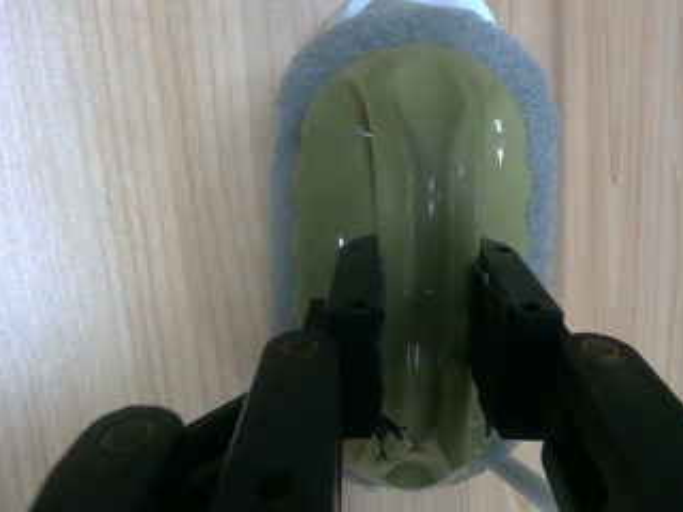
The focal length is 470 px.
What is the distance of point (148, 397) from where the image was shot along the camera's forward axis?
164 millimetres

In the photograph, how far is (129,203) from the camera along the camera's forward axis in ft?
0.50

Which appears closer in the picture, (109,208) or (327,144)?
(327,144)

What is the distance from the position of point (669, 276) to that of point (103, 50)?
0.963 ft

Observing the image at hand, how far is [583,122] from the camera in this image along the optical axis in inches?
8.53

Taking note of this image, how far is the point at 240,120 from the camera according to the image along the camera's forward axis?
0.16 meters

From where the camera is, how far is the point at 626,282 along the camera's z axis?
24.2cm

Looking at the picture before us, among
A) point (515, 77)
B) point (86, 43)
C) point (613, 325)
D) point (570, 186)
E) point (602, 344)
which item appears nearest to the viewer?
point (602, 344)

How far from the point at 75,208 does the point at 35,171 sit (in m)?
0.01

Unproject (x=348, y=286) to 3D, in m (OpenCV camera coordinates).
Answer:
(0.001, 0.005, 0.082)

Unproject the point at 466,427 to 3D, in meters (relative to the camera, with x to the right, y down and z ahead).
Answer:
(0.026, 0.036, 0.094)

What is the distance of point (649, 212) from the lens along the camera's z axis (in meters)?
0.24

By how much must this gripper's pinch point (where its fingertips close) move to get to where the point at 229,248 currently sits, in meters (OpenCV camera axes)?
(-0.057, -0.009, 0.055)

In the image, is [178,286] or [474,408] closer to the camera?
[474,408]

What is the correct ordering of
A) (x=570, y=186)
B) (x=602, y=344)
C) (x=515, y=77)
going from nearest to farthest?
(x=602, y=344) < (x=515, y=77) < (x=570, y=186)

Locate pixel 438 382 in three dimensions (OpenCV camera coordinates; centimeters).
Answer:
(2.0, 2.6, 9.3)

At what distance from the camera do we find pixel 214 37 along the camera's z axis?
0.512 ft

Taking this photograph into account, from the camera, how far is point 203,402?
0.560 ft

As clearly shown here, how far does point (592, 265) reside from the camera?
231 mm

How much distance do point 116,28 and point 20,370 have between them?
0.357 ft

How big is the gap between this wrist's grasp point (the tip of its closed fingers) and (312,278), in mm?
24

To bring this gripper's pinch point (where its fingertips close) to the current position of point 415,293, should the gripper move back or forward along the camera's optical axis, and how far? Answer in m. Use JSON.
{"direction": "back", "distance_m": 0.019}

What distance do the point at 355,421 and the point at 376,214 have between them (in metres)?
0.04

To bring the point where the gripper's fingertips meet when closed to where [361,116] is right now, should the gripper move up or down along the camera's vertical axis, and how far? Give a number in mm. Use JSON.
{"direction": "up", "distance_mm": 35}

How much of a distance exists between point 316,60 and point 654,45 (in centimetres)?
21.1

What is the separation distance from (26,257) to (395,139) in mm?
121

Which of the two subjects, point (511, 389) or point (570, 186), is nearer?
point (511, 389)
